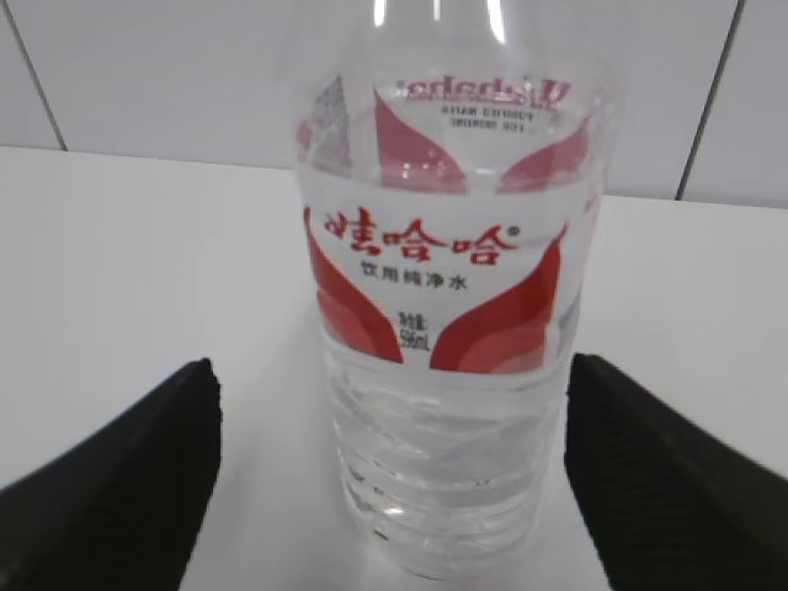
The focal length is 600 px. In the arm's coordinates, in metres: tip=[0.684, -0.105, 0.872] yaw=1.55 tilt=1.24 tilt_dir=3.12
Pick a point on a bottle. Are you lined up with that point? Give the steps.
Bottle: at (448, 369)
Going straight down, the gripper lands at: (387, 584)
Offset right in the picture ~ 0.013 m
Offset up in the picture ~ 0.009 m
Picture right, in the arm's axes = (cos(yaw), sin(yaw)) = (cos(1.55), sin(1.55)) = (0.021, 1.000)
Picture up, in the arm's axes = (-sin(yaw), cos(yaw)) = (-1.000, 0.021)
Move = offset right * picture right + offset up * picture up = 0.013 * (0.021, 1.000) + 0.009 * (-1.000, 0.021) = (-0.009, 0.013) m
New position = tip + move = (0.684, -0.105) + (-0.009, 0.013) = (0.675, -0.092) m
Distance to move = sqrt((-0.009)**2 + 0.013**2) = 0.016 m
Lined up (within 0.02 m)? 0.016 < 0.02, so yes
